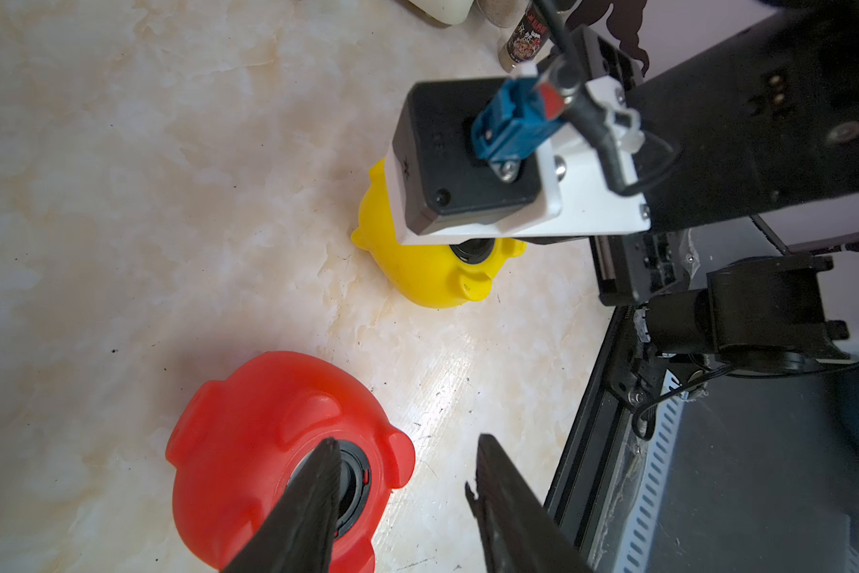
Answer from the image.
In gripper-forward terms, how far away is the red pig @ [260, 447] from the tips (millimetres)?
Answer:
About 33 millimetres.
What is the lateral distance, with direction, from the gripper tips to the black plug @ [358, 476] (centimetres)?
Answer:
Looks like 2.3 centimetres to the left.
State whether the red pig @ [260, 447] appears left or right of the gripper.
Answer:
It's left for the red pig @ [260, 447].
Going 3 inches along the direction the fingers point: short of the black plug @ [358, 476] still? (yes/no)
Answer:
no
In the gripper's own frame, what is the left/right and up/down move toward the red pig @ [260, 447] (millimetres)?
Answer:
You'd move 64 millimetres to the left and 41 millimetres down.
